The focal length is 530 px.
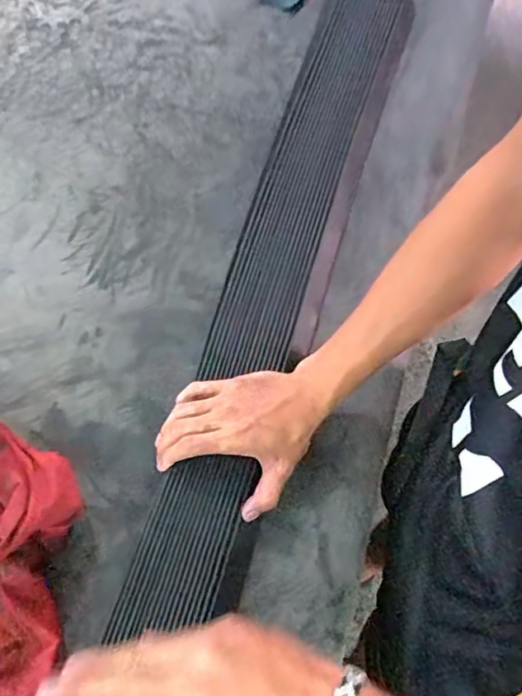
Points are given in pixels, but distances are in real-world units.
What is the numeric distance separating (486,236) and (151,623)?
1.366ft

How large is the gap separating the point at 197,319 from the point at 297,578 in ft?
0.969

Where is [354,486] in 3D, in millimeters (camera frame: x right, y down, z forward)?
(93, 141, 527)

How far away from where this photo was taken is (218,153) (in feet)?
2.458

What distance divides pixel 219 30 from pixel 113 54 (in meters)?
0.167

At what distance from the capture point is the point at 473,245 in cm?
42.3

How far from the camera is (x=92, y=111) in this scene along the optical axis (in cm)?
74.9

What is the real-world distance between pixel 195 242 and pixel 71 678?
49.4 centimetres

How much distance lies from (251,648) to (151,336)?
13.79 inches

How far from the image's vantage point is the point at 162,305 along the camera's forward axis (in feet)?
2.001

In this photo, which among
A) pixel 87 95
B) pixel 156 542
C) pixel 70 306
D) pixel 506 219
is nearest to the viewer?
pixel 506 219

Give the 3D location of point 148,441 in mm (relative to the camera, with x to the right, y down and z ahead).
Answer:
(-113, 96, 519)

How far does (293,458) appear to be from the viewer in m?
0.490

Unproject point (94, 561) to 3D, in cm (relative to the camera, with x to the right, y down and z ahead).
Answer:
(-15.5, 19.8, 46.1)

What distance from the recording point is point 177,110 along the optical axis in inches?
30.44

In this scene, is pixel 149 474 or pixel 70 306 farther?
pixel 70 306

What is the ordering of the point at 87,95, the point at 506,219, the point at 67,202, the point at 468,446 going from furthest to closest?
the point at 87,95 → the point at 67,202 → the point at 506,219 → the point at 468,446

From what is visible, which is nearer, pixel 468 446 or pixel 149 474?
pixel 468 446

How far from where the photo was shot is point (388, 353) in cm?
48.3

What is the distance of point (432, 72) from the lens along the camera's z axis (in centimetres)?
86.3

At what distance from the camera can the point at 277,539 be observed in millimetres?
482

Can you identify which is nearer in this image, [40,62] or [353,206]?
[353,206]

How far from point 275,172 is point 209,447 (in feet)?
1.358
